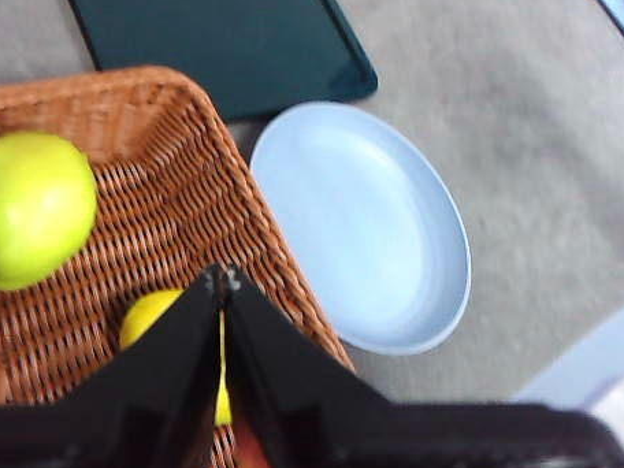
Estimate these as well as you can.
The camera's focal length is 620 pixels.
**What left-right shift would put the TCP in line with the green apple? Use metres. Round it.**
0.09 to the left

**If you want to line up with the basket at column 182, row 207, is it a left or a right move?**
left

**How far do the fingertips need to slide left or right to match up with the light blue plate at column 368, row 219? Use metres. Round it.**
0.12 to the right

**Forward distance along the tool axis, fingertips to the green apple? Use metres. Round it. Number only.**
0.15

**How far in the gripper's pointing direction does the light blue plate lie beyond the fingertips? Use metres. Round it. Number only.**
0.34

